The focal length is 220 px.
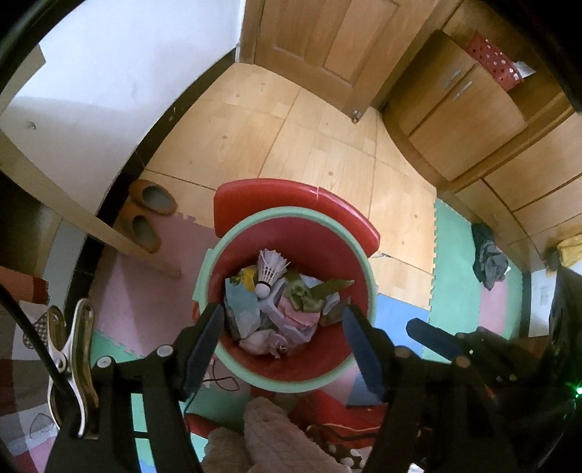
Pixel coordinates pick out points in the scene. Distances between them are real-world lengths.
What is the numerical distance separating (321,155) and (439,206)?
30.11 inches

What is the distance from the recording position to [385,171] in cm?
100.7

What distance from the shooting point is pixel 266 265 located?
15.30 inches

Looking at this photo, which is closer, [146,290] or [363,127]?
[146,290]

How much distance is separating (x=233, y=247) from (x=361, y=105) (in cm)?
111.8

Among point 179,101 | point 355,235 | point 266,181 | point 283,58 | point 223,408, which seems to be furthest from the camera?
point 283,58

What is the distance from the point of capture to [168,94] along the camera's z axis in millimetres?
689

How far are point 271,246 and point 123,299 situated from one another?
0.647 m

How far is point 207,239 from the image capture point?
76.5cm

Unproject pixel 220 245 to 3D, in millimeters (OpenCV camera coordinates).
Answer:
(-79, -4, 284)

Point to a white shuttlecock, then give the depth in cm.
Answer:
(271, 271), 38.7 cm

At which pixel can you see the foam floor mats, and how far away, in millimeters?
(153, 291), 684 millimeters

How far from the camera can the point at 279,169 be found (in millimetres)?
890

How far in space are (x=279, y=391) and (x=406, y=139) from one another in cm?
127.9

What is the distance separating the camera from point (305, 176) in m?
0.905

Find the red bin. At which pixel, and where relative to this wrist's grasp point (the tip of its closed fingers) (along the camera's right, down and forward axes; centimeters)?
[291, 226], offset (1.5, -6.9, 20.7)

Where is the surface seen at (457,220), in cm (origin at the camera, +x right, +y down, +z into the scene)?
(109.2, -17.4, 105.9)

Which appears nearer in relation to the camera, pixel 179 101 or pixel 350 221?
pixel 350 221

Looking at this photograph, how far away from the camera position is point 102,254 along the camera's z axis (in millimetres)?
667

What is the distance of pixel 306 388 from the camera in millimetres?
229
